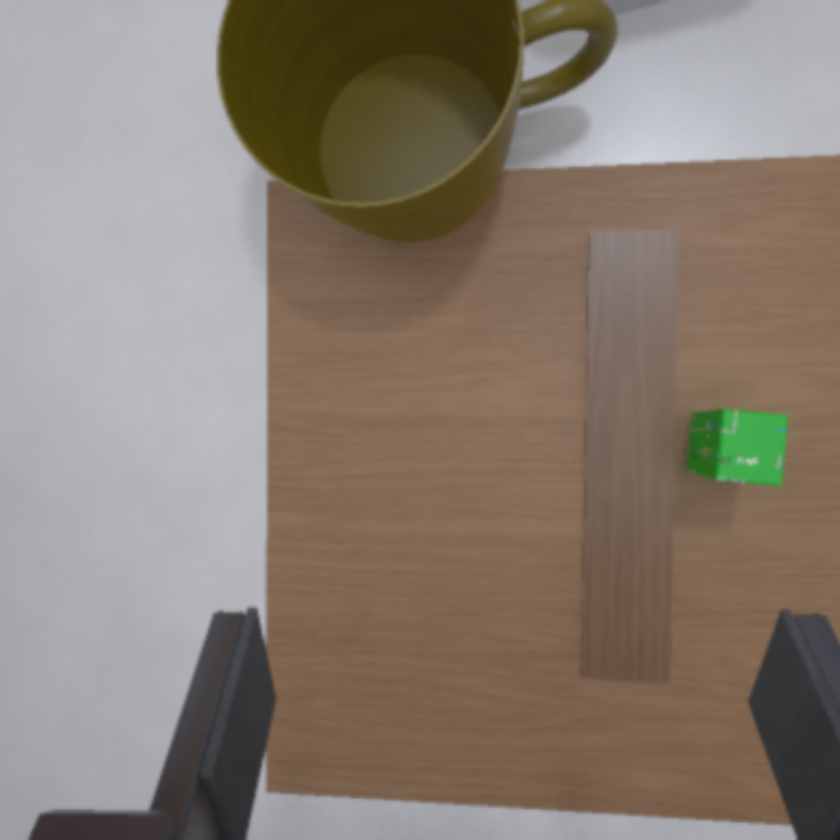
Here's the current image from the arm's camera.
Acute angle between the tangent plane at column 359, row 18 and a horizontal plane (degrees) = 82
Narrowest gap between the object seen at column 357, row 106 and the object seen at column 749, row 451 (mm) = 110
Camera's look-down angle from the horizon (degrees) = 81
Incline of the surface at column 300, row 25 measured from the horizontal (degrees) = 84
